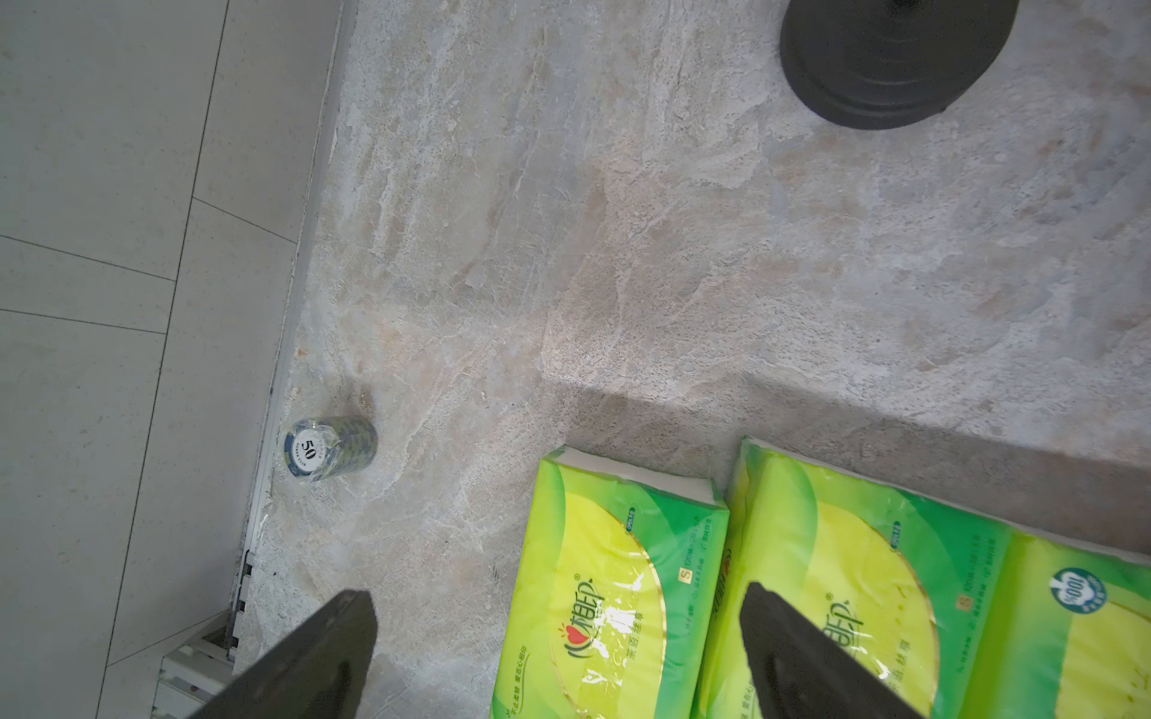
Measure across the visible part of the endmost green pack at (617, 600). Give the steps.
Actual size ≈ 9.1 cm
Edge pixels: (516, 580), (708, 619)
Size in pixels = √((708 - 516)² + (619 - 580)²) = 196 px
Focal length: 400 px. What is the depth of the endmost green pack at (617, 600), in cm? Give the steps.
Depth = focal length · actual size / size in pixels = 400 · 9.1 / 196 = 18.6 cm
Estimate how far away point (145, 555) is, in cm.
30.0
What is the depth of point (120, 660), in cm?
29.5
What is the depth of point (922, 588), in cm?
16.6
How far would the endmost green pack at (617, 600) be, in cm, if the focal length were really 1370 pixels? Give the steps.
Depth = focal length · actual size / size in pixels = 1370 · 9.1 / 196 = 63.6 cm
